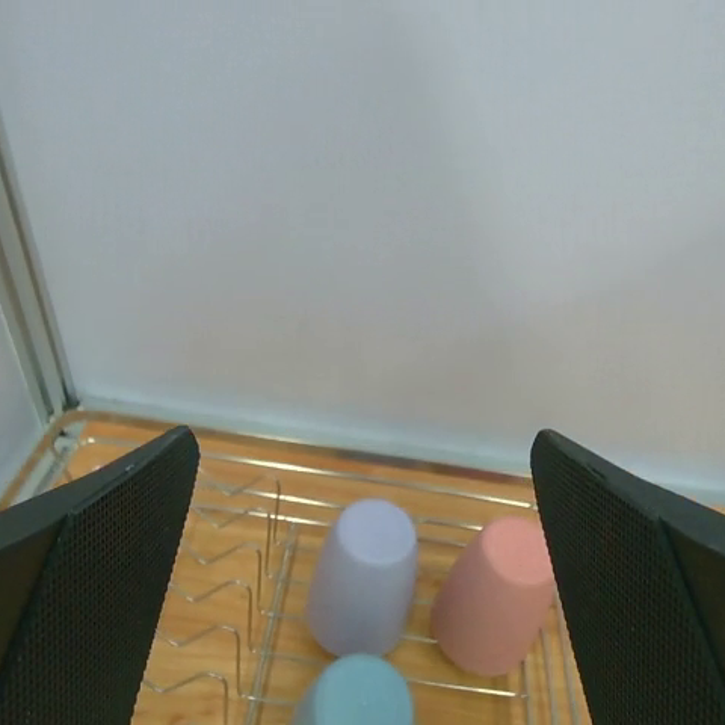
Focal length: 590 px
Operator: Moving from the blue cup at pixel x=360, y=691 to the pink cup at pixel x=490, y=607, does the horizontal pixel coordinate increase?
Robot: Yes
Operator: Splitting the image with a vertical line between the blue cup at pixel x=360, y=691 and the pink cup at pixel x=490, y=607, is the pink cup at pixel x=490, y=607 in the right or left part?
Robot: Right
